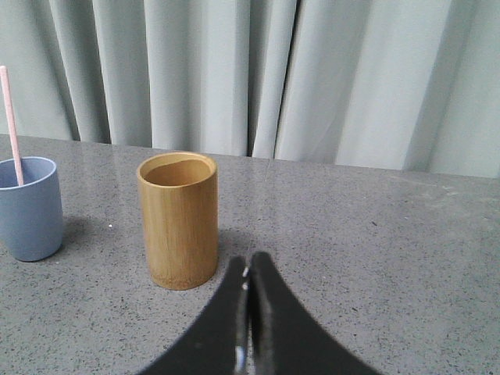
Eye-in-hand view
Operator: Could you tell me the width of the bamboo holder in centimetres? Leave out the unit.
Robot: 7.5
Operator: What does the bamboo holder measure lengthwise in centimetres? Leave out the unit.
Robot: 14.9
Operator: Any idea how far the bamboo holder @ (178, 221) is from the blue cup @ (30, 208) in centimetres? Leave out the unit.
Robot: 16.6
